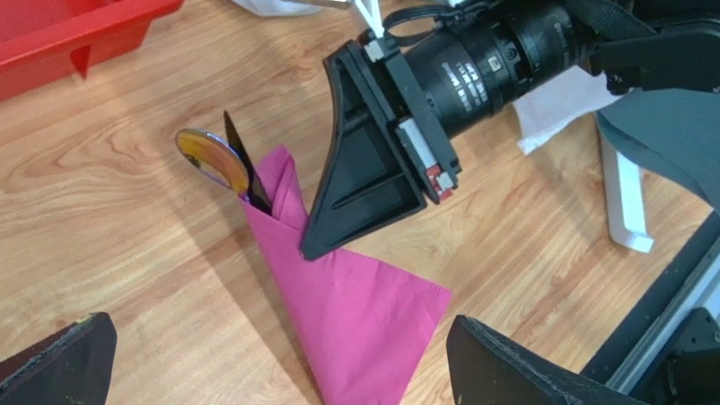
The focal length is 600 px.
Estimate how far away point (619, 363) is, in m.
0.567
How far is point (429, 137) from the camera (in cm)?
31.7
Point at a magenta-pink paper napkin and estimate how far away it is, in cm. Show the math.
Position in the image: (367, 309)
Edge pixels: (254, 236), (413, 373)
Size in pixels = √((413 − 254)² + (373 − 236)²) = 210 px
True size ≈ 14.4 cm
Distance from the camera = focal length × true size / size in pixels = 600 × 14.4 / 210 = 41.1 cm
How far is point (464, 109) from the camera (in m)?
0.323
